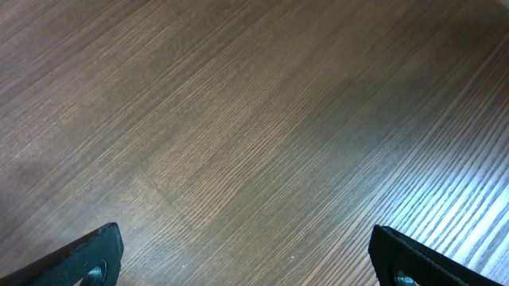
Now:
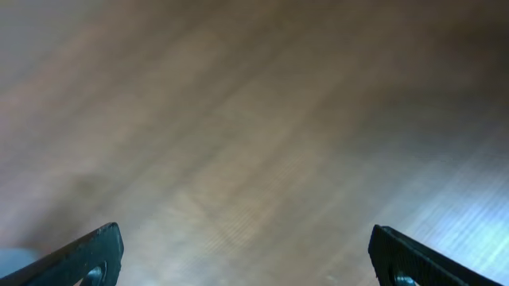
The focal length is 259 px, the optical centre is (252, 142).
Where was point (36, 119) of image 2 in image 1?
out of view
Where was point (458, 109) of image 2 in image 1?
[411, 90]
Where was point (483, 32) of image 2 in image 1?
[434, 17]
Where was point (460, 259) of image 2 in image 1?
[409, 231]
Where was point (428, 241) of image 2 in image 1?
[382, 216]
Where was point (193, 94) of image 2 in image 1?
[149, 73]
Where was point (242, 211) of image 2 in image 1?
[202, 195]
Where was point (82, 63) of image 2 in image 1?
[18, 37]
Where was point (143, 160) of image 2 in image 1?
[94, 145]
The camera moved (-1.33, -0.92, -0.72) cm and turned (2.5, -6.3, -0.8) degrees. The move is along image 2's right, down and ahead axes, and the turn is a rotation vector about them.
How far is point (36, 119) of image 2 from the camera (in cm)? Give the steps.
Match in image 1: out of view, so can't triangulate
Estimated depth: about 35.4 cm
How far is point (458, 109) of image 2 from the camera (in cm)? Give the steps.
Match in image 1: (411, 90)
Lens distortion: small
Corrected for the turn = (411, 90) rotated by (-2.5, 6.3, 0.8) degrees = (452, 101)
Shift in y = 101 - 109 = -8 px, too small to triangulate
Estimated depth: about 31.0 cm
